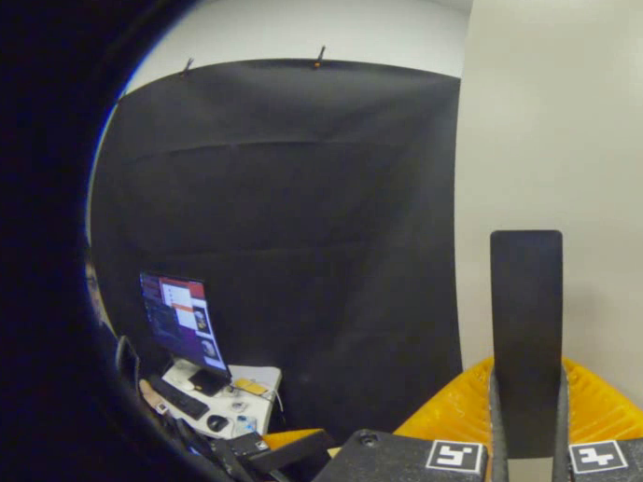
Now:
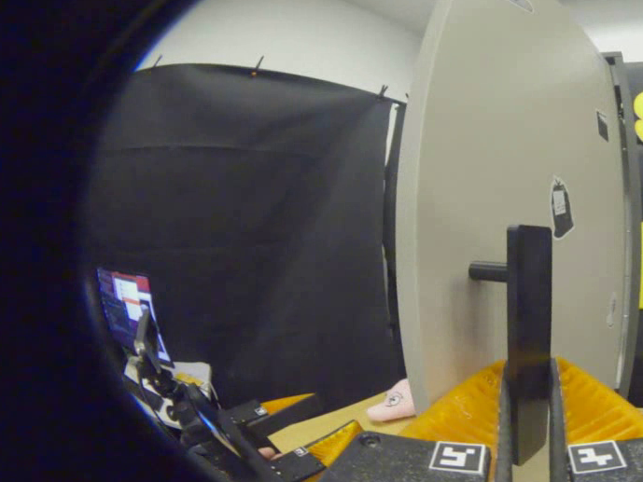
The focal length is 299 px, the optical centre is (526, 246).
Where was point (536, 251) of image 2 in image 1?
moved
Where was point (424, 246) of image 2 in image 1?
moved
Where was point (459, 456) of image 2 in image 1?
on the gripper
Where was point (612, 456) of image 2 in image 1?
on the gripper
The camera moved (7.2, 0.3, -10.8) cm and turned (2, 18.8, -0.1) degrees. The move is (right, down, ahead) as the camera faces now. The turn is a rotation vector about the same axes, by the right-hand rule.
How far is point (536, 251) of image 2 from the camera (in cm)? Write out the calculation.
Same point in image 1: it moved, so can't triangulate
Depth by eye ≈ 12.1 cm
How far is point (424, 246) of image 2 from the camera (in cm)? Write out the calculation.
Same point in image 1: it moved, so can't triangulate
Depth by eye ≈ 10.6 cm
